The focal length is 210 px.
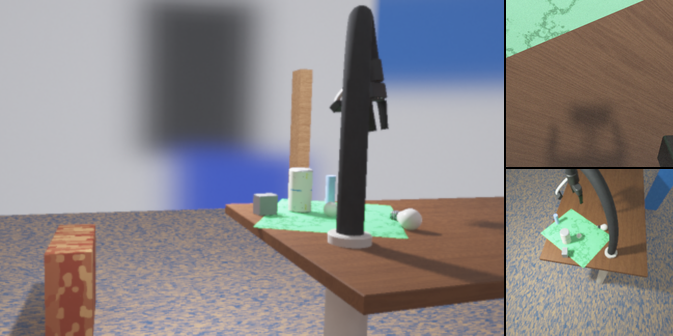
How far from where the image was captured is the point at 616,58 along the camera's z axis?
382 millimetres

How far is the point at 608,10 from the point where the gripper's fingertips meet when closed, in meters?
0.25

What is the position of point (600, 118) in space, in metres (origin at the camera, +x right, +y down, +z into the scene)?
(0.028, 0.086, 0.511)

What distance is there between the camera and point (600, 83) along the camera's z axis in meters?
0.42

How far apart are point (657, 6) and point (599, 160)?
1.711 feet

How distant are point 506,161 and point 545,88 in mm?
344

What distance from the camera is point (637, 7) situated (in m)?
0.32

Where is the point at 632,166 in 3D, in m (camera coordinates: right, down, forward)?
(0.151, 0.295, 0.737)

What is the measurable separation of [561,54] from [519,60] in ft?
0.25

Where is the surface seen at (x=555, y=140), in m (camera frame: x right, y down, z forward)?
(-0.094, 0.156, 0.563)

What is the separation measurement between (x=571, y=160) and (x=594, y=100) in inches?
11.62

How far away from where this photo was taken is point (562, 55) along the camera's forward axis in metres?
0.36

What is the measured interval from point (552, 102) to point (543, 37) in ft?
0.54

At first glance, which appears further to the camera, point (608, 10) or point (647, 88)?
point (647, 88)

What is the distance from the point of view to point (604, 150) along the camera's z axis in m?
0.63

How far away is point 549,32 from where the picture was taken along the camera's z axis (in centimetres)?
32.9

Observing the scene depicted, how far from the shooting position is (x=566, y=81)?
411 millimetres

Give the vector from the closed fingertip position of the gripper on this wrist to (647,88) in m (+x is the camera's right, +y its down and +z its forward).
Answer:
(0.135, -0.029, 0.326)

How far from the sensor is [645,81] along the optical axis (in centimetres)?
43.5

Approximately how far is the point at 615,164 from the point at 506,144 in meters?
0.37

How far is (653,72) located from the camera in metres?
0.42
